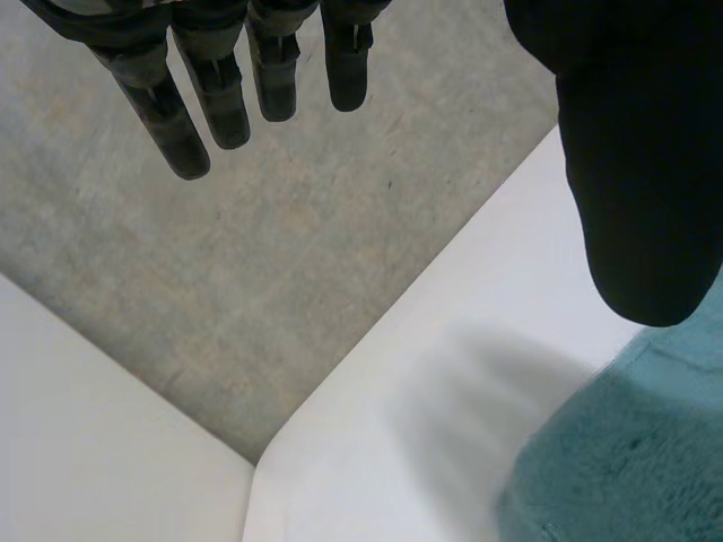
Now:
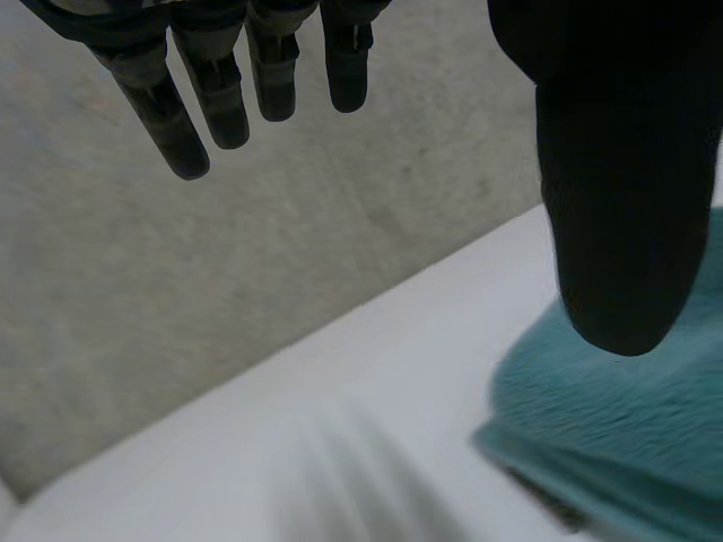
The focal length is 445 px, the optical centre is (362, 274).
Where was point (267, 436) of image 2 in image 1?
[505, 301]
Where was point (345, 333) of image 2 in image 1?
[532, 179]
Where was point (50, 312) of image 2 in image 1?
[206, 264]
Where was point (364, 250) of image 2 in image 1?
[514, 81]
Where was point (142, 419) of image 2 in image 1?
[335, 352]
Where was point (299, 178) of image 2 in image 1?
[410, 20]
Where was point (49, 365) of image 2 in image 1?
[225, 320]
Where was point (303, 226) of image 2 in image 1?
[433, 77]
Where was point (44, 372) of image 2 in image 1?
[223, 328]
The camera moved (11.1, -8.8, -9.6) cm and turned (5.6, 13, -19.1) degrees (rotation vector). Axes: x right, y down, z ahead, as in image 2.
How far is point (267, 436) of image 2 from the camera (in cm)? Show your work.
Match in image 1: (505, 301)
Lens distortion: small
With the camera's turn undone = (505, 301) rotated by (-5.6, -13, 19.1) degrees = (379, 370)
Shift in x = 379 - 267 = 112 px
Pixels from centre = 379 - 362 = 17 px
Depth = (focal length * move right - pixels from centre * move ahead) / shift = (445 * 11.1 - 17 * (-9.6)) / 112 = (4939.5 - (-163.2)) / 112 = 5102.7 / 112 = 45.6 cm
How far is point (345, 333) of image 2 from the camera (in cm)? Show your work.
Match in image 1: (532, 179)
Lens distortion: small
With the camera's turn undone = (532, 179) rotated by (-5.6, -13, 19.1) degrees = (437, 268)
Shift in x = 437 - 345 = 92 px
Pixels from centre = 437 - 362 = 75 px
Depth = (focal length * move right - pixels from centre * move ahead) / shift = (445 * 11.1 - 75 * (-9.6)) / 92 = (4939.5 - (-720)) / 92 = 5659.5 / 92 = 61.5 cm
